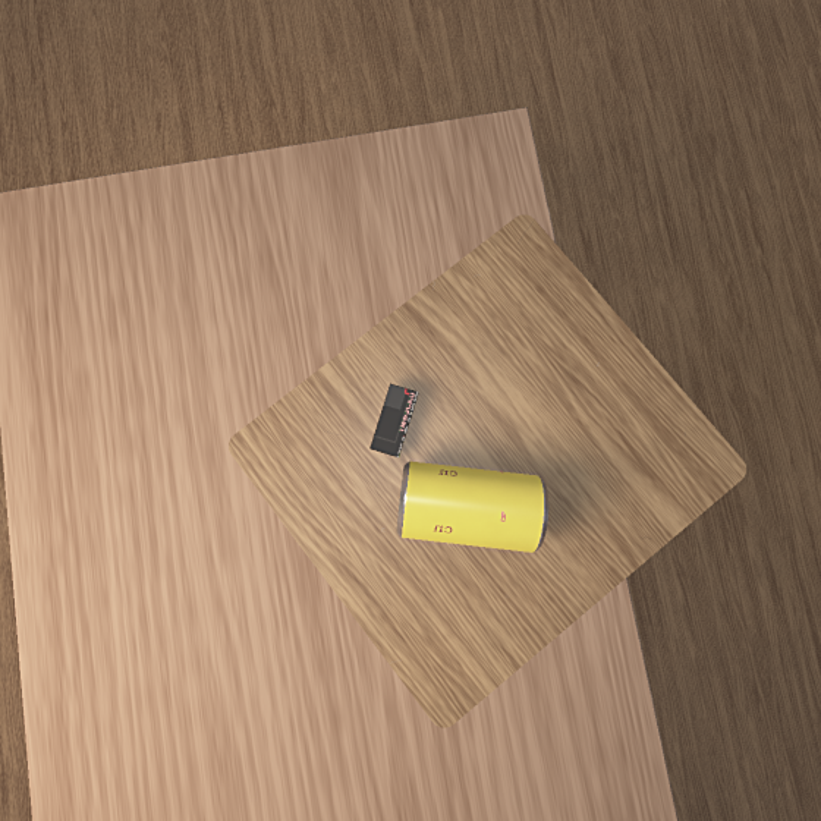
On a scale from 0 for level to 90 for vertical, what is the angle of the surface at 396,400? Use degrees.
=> 0
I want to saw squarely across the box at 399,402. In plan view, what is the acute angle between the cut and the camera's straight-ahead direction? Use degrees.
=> 73
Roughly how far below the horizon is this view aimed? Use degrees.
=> 84
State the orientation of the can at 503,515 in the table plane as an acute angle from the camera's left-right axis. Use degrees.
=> 6
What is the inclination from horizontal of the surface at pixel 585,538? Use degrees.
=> 0
